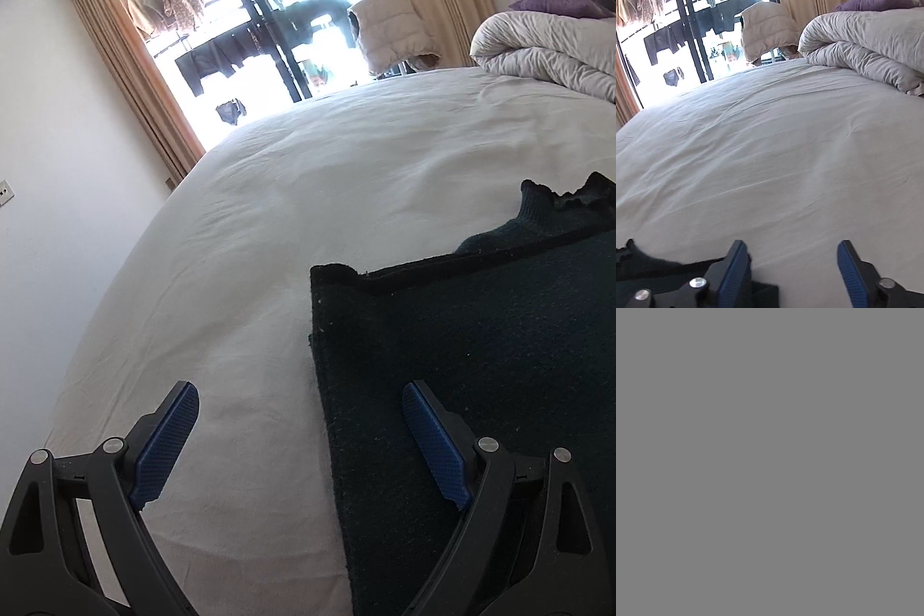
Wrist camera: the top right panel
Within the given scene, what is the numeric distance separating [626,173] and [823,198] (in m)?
0.497

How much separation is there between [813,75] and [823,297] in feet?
2.554

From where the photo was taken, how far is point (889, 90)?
54.7 centimetres

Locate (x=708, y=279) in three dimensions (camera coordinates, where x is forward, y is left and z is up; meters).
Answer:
(0.074, 0.029, -0.053)

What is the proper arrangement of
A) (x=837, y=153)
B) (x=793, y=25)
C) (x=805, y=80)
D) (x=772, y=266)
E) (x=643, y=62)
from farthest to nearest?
(x=643, y=62), (x=793, y=25), (x=805, y=80), (x=837, y=153), (x=772, y=266)

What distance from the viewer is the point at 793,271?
0.178 m

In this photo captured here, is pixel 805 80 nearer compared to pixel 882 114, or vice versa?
pixel 882 114

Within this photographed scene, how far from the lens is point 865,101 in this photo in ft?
1.585

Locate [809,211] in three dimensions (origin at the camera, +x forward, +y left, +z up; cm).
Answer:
(23.7, -4.7, -7.0)

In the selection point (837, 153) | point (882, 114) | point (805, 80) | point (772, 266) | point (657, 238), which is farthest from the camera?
point (805, 80)

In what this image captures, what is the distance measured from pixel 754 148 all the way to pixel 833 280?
271mm

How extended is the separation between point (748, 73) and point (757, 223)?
994 mm

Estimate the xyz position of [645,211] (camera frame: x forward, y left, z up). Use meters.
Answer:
(0.303, 0.225, -0.091)

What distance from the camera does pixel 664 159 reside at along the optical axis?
443mm

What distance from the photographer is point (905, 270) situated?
144 millimetres

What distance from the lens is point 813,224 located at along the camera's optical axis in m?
0.221

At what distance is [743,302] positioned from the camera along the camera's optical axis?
14.1 cm

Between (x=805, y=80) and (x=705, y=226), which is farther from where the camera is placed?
(x=805, y=80)

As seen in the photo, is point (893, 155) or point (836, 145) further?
point (836, 145)

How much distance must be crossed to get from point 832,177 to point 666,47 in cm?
358.9

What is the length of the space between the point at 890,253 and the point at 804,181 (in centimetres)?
15.3

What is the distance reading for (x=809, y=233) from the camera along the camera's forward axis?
0.212 metres

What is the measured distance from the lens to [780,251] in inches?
7.91
